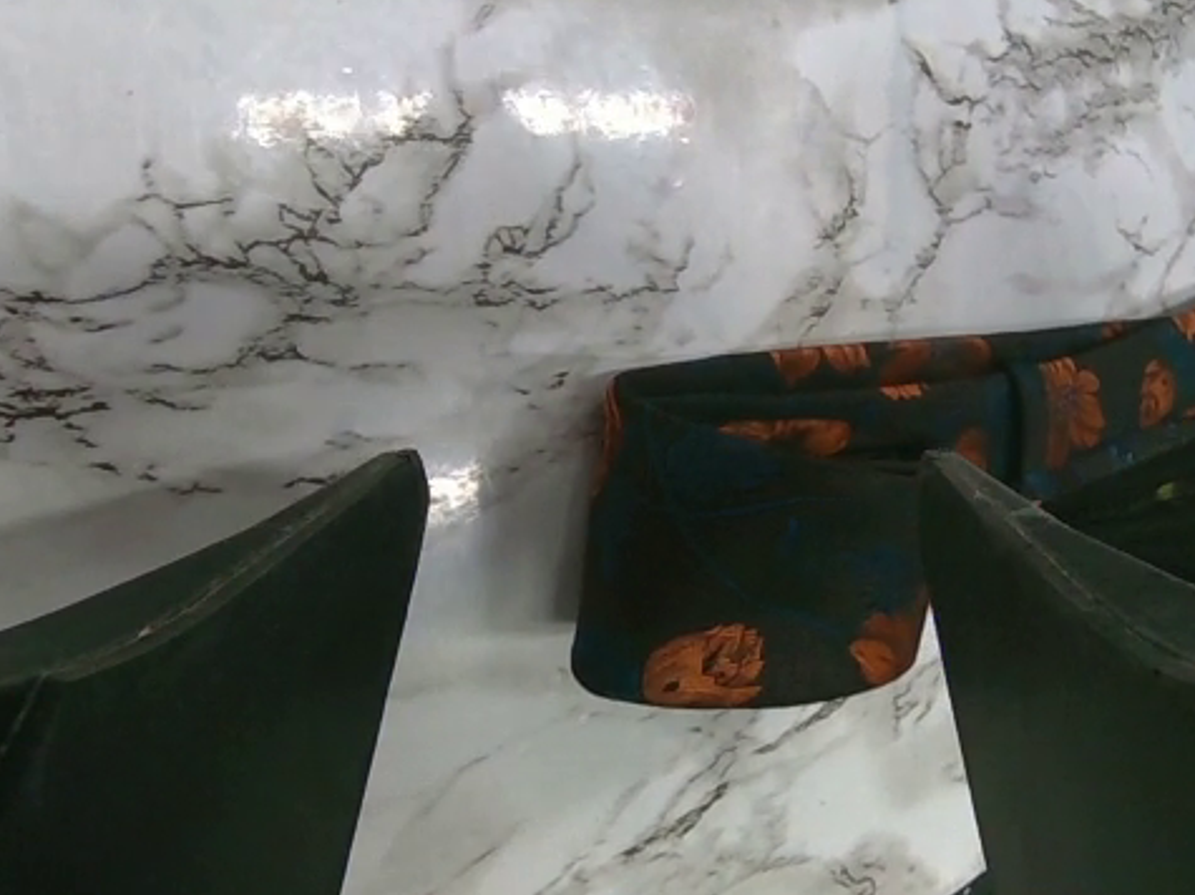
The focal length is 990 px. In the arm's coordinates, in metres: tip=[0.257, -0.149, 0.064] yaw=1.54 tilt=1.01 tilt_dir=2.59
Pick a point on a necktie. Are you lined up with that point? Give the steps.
Necktie: at (753, 571)
Going straight down, the gripper lands at: (503, 438)
Error right in the picture ≈ 0.032 m
Error up in the picture ≈ -0.023 m
Picture right, in the arm's axes = (cos(yaw), sin(yaw)) = (cos(1.54), sin(1.54)) = (0.031, 1.000)
Picture up, in the arm's axes = (-sin(yaw), cos(yaw)) = (-1.000, 0.031)
Move = error right × picture right + error up × picture up = 0.032 × (0.031, 1.000) + (-0.023) × (-1.000, 0.031) = (0.024, 0.031) m
Target = tip + move = (0.257, -0.149) + (0.024, 0.031) = (0.281, -0.118) m
Distance to move = √(0.024² + 0.031²) = 0.039 m
Lined up (within 0.02 m)? 0.039 ≥ 0.02, so no
